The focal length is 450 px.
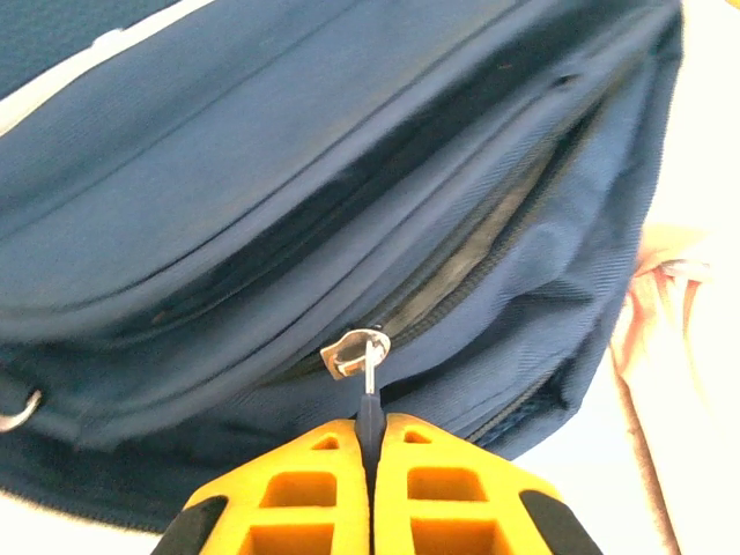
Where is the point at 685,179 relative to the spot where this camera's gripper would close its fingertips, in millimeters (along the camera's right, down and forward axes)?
(183, -89, 163)

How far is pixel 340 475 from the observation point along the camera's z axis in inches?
2.69

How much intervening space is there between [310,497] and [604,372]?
0.654 feet

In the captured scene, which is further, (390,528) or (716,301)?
(716,301)

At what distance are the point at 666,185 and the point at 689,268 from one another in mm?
63

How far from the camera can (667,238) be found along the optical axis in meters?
0.24

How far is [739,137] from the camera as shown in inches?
10.70

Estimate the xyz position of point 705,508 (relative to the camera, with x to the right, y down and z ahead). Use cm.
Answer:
(16.4, 11.2, 21.4)

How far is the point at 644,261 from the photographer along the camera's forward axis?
23.4 centimetres

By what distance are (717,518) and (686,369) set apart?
2.94 inches

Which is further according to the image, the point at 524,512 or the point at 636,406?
the point at 636,406

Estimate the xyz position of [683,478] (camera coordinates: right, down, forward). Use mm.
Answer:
(154, 98, 215)

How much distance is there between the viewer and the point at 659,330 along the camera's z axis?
0.21m

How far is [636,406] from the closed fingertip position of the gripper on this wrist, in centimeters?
18.8

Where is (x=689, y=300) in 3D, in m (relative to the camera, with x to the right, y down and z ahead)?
(0.154, 0.012, 0.212)

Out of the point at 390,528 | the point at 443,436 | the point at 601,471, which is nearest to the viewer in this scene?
the point at 390,528

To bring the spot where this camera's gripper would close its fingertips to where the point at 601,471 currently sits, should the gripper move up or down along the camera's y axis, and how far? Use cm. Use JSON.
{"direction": "down", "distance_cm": 6.0}

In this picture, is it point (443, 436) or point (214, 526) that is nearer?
point (214, 526)

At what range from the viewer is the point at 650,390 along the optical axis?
0.712ft

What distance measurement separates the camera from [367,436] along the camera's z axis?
7.9 cm

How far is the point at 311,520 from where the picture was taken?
5.8 centimetres

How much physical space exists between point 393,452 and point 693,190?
0.890 feet

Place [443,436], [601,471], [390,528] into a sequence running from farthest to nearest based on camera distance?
[601,471]
[443,436]
[390,528]

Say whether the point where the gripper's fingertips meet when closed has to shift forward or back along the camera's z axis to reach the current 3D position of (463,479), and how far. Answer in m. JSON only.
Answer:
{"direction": "back", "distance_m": 0.024}

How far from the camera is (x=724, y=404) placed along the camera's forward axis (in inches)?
8.40

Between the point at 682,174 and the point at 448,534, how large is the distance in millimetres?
278

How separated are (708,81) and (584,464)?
239 mm
